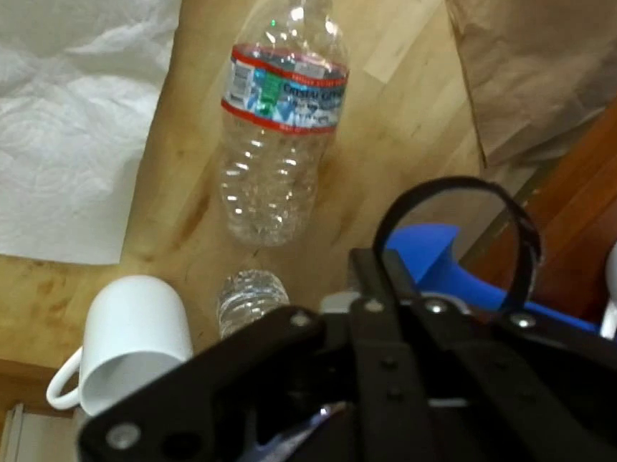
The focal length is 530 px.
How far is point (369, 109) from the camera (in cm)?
40.4
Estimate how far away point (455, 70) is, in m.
0.402
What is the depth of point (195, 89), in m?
0.363
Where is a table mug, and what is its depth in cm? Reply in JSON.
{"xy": [137, 344], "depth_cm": 35.9}
